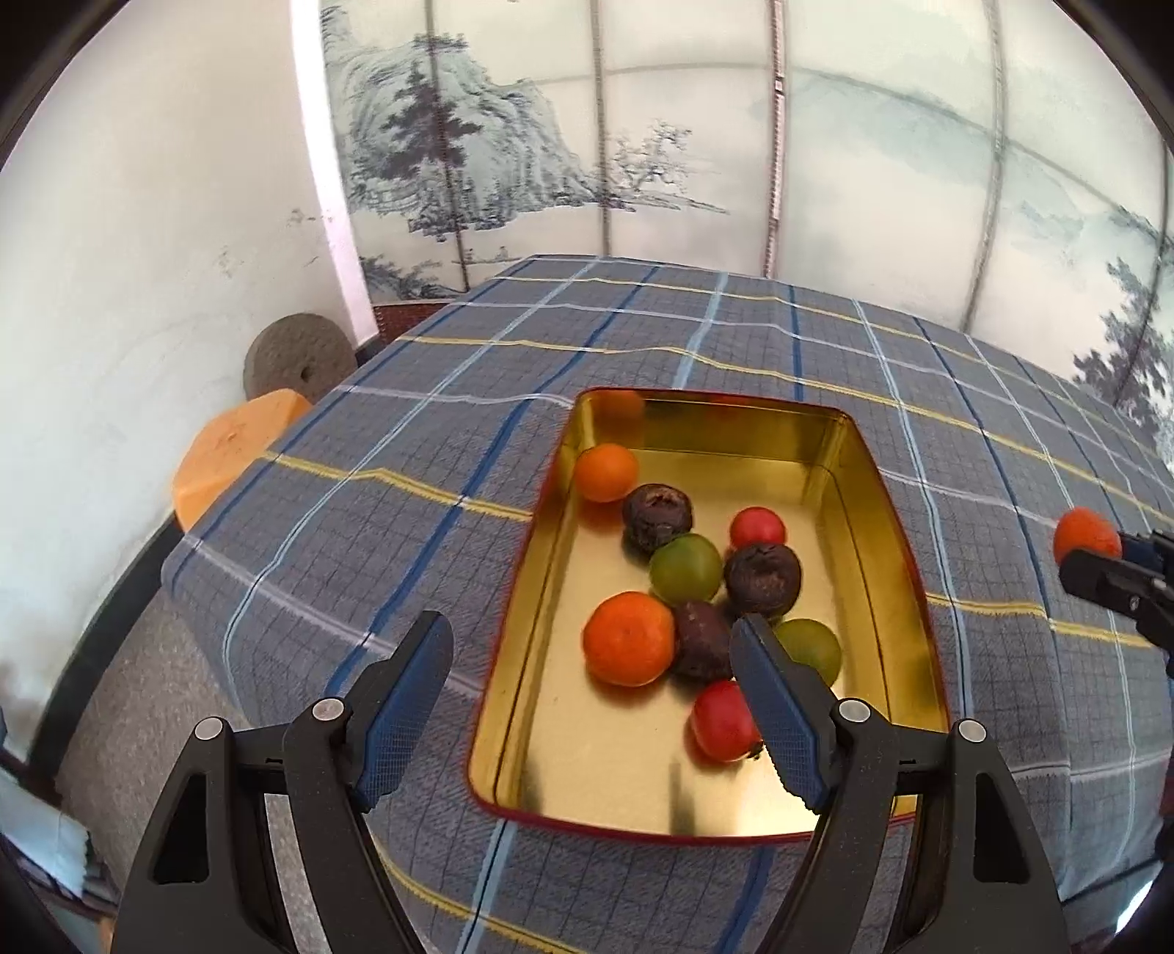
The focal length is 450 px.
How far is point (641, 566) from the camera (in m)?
0.24
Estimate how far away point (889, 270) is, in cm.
72.0
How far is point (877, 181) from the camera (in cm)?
60.1
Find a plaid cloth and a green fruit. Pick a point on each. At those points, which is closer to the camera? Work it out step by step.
Plaid cloth: pixel (389, 508), depth ≈ 27.4 cm
Green fruit: pixel (687, 568), depth ≈ 19.6 cm
Compare the depths: 19.6 < 27.4
Closer: green fruit
